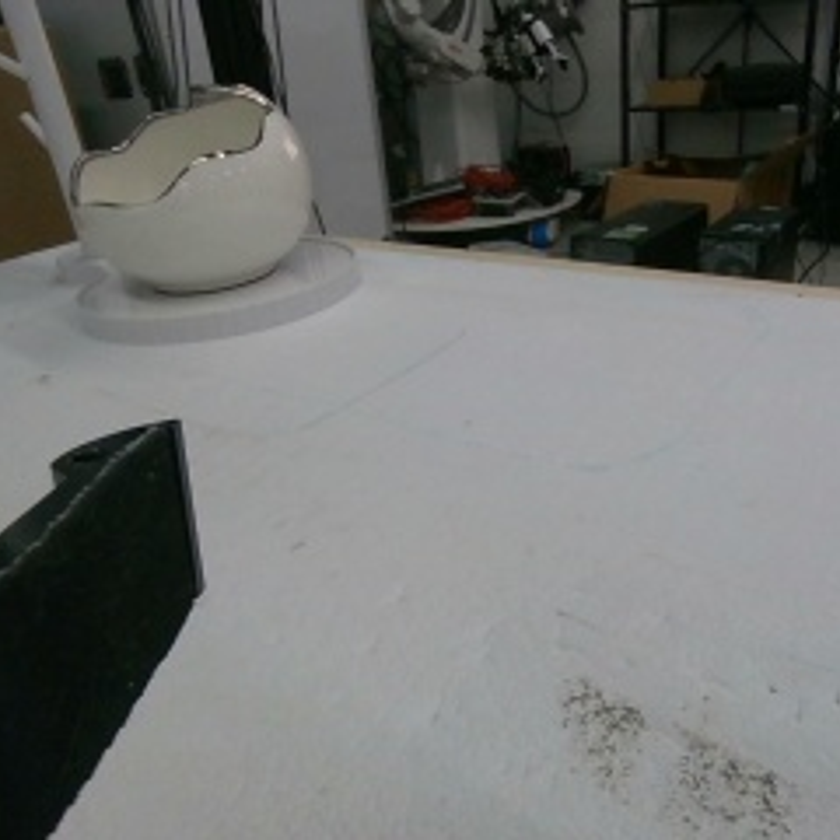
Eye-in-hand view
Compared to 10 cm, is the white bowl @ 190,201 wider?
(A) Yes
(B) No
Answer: A
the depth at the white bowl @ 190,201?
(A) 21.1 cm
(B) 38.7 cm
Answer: B
